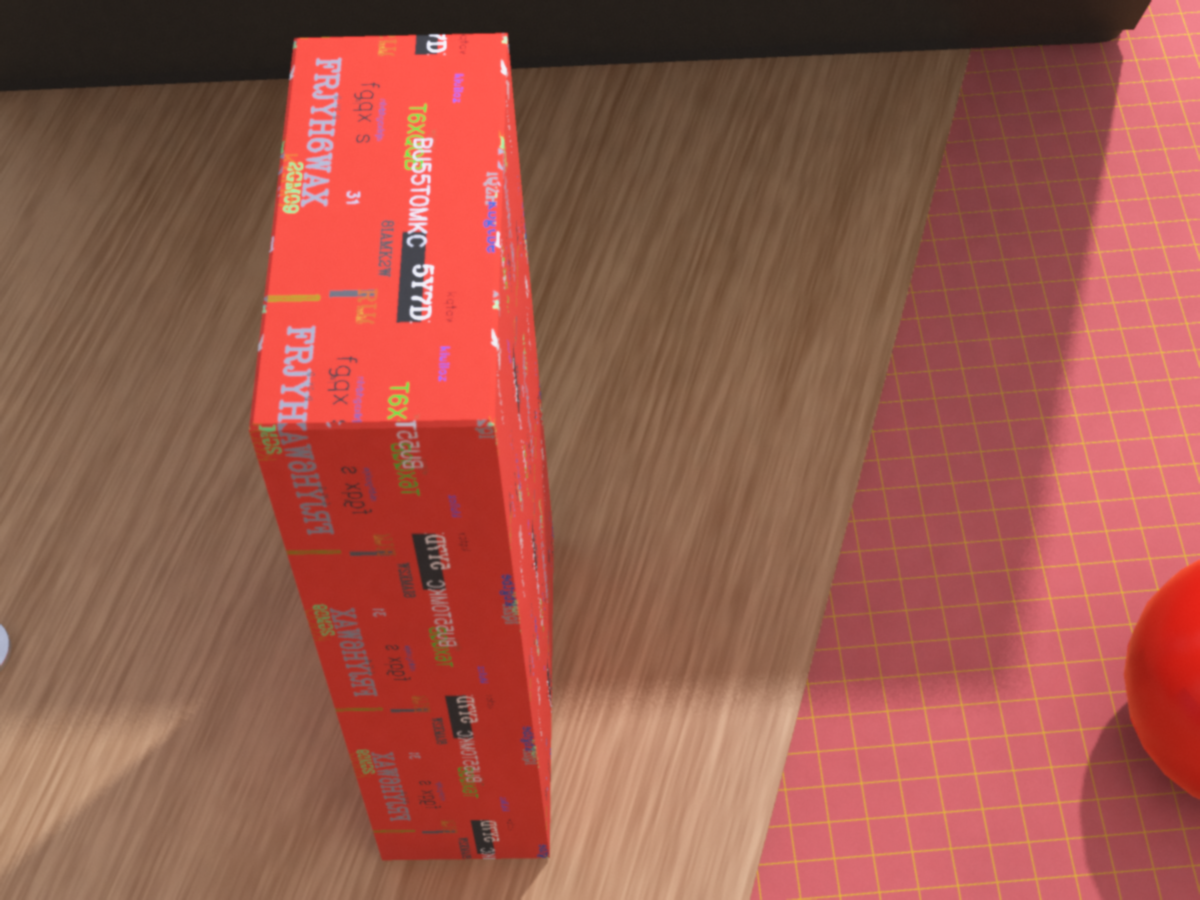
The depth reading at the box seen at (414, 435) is 0.311 m.
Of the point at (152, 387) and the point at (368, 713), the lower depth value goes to the point at (368, 713).
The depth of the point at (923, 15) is 0.569 m.
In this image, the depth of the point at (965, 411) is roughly 0.522 m.
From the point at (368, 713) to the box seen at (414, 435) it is 0.099 m.
